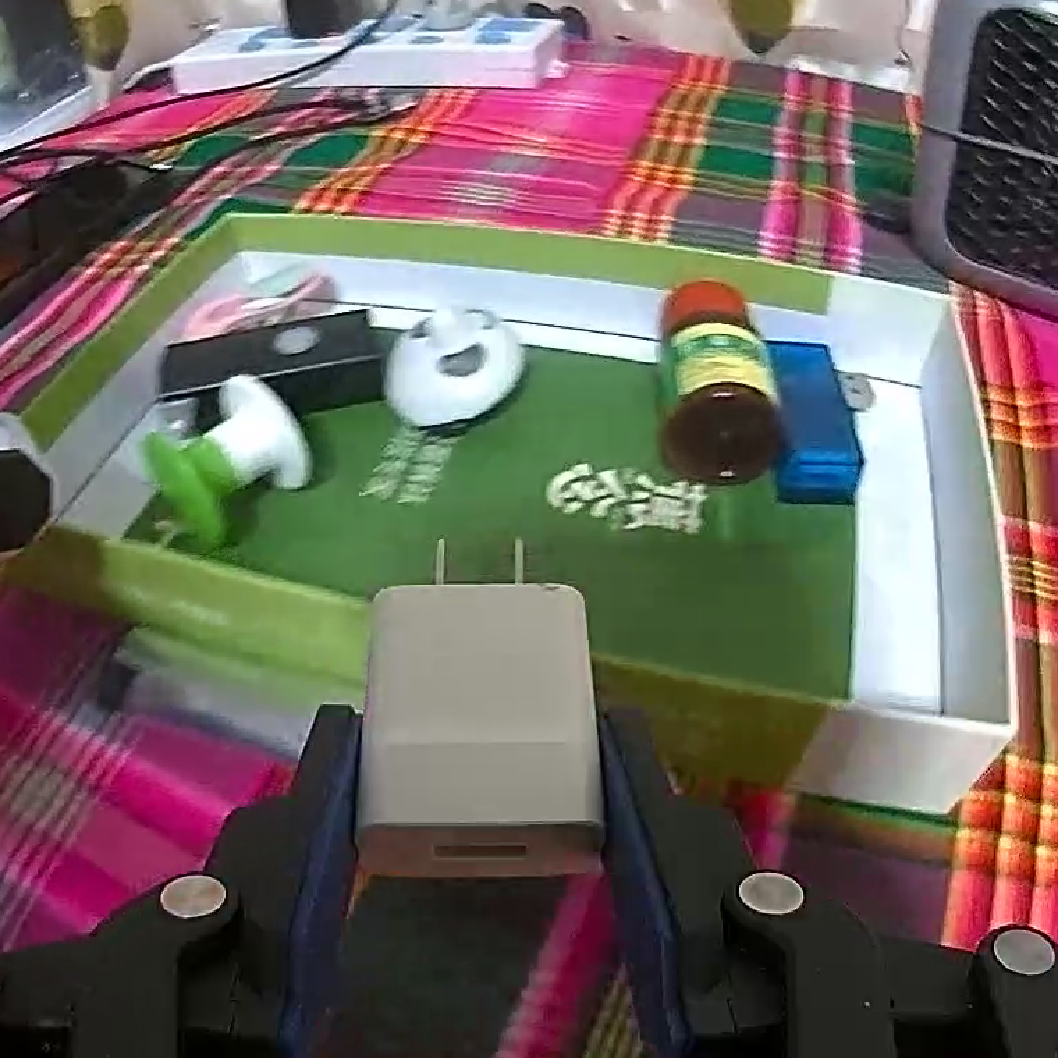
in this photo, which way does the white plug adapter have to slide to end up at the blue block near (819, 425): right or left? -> Right.
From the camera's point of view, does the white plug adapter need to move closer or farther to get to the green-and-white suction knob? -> Farther.
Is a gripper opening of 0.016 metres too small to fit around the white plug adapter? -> Yes.
